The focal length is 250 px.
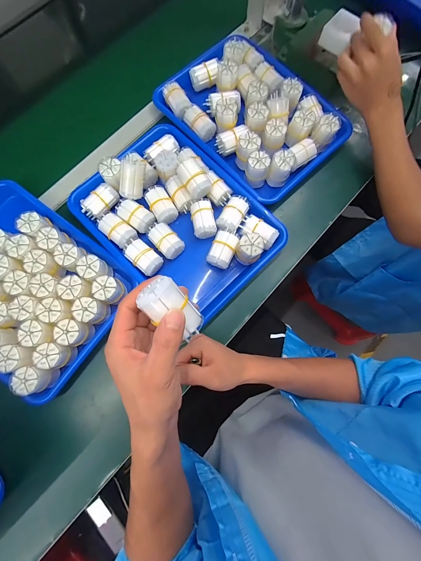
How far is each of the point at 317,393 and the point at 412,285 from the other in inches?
15.33

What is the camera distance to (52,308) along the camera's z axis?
0.373m

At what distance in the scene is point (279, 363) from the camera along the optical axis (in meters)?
0.379

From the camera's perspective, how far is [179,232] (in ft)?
1.533

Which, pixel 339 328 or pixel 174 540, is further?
pixel 339 328

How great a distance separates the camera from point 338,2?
0.557m

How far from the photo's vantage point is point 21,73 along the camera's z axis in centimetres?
139.0

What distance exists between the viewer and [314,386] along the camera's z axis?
381 mm

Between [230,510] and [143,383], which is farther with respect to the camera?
[230,510]

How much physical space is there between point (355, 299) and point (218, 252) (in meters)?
0.532

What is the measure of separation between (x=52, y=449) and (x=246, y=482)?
14.92 inches

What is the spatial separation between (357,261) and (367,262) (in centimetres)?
2.1

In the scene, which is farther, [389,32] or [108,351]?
[389,32]

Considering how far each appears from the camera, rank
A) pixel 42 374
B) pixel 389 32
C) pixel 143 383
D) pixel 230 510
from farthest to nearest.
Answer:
1. pixel 389 32
2. pixel 42 374
3. pixel 230 510
4. pixel 143 383

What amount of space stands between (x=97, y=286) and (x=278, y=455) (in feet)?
1.115

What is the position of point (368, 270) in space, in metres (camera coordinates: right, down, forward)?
(0.404, -0.025, 0.645)

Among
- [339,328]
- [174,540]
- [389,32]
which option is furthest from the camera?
[339,328]

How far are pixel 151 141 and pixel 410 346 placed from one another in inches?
48.82

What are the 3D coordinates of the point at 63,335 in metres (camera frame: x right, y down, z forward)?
(-0.211, 0.079, 0.364)

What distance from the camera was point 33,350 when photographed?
36.3 cm

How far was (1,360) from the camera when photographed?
0.355 metres

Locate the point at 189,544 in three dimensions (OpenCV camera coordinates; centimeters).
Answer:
(-2.5, 31.3, 30.0)

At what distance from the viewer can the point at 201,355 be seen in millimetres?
340
